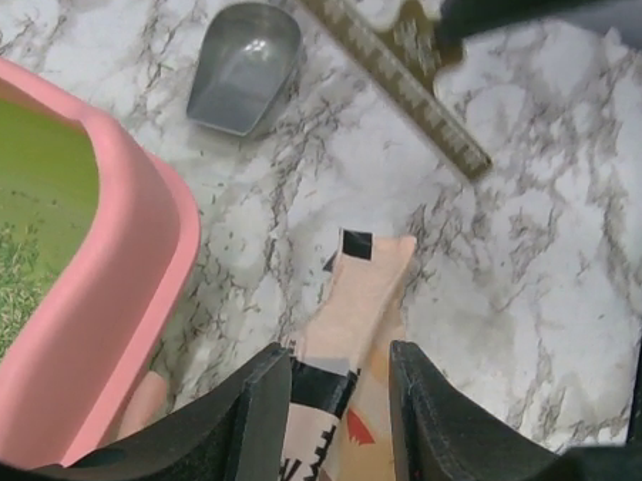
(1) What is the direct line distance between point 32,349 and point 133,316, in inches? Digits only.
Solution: 2.7
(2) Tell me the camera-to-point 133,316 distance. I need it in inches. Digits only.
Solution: 12.3
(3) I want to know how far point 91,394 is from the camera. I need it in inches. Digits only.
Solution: 11.6
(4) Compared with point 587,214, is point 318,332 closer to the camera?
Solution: yes
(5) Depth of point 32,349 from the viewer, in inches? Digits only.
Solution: 9.8
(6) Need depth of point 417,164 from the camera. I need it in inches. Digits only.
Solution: 19.5
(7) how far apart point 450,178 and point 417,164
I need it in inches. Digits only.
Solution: 1.2
